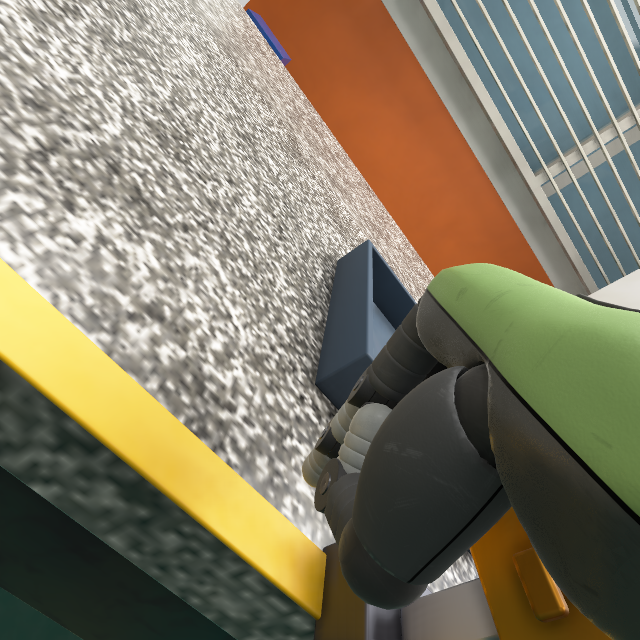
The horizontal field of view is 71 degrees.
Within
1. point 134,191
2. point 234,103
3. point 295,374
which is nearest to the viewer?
point 134,191

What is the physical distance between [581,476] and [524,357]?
23 mm

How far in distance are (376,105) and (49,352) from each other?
2.792m

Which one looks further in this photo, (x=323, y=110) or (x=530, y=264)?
(x=530, y=264)

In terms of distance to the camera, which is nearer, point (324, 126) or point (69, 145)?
point (69, 145)

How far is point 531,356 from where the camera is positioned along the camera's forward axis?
0.074m

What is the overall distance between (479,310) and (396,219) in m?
2.918

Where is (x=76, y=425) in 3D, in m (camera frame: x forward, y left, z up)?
(0.156, 0.085, -0.037)

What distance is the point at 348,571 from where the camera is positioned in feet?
0.336

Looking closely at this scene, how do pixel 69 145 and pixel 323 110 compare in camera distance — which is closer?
pixel 69 145

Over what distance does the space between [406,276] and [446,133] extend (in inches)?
84.15

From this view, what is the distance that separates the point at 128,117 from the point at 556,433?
0.315 m

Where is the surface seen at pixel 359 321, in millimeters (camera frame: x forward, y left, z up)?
(336, -30, -1)

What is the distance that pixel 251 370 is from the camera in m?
0.252

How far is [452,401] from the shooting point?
0.087 m

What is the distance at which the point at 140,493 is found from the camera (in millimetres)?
169

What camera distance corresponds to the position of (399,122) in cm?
263.6

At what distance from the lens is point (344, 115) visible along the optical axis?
2.648m

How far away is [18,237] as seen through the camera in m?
0.171

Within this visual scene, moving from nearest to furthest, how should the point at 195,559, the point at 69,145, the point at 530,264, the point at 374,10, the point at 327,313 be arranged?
1. the point at 195,559
2. the point at 69,145
3. the point at 327,313
4. the point at 374,10
5. the point at 530,264

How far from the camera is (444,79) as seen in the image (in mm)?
2511

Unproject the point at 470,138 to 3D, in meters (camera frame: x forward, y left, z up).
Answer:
(2.639, -0.888, 1.071)

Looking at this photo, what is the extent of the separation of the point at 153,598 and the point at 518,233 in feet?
9.996
